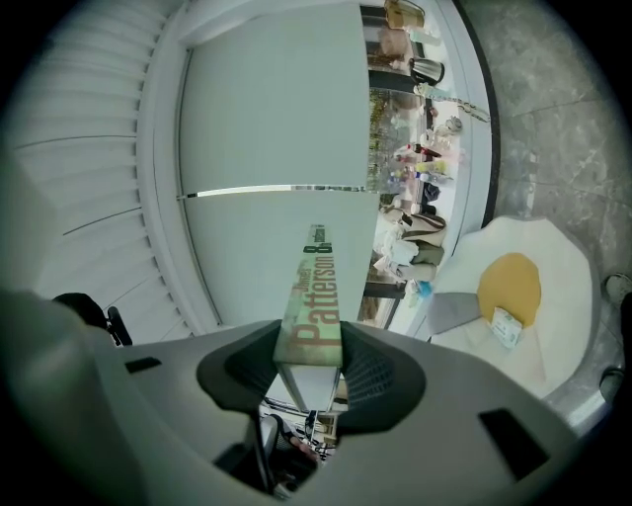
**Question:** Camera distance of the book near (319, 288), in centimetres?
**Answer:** 12.2

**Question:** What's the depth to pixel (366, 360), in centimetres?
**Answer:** 6.8

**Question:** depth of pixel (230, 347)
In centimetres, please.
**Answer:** 6.0

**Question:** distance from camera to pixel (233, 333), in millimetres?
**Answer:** 74

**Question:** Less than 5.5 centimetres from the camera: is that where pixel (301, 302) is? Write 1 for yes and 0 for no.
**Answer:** 0

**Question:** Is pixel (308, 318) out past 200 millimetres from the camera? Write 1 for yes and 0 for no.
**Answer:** 0

